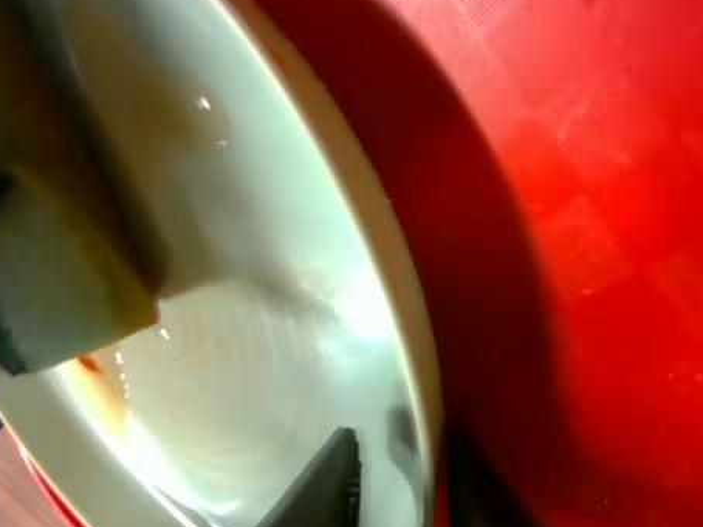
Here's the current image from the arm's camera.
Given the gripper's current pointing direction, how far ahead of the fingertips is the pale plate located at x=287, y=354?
Approx. 0.015 m.

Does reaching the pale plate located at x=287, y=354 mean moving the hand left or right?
Left, that's it.

